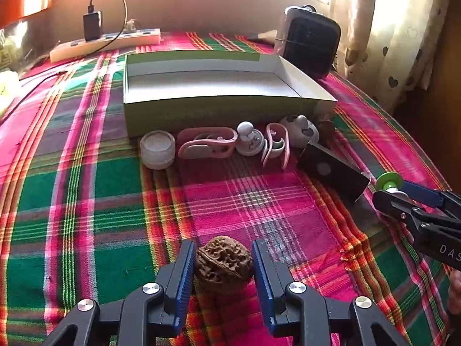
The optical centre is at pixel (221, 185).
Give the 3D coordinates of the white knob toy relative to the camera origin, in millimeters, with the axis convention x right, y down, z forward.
20, -43, 168
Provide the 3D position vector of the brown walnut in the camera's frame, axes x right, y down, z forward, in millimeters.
1, 34, 99
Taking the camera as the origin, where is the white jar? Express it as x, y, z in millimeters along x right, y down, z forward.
-47, -30, 156
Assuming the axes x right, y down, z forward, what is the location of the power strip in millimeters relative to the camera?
-238, -298, 344
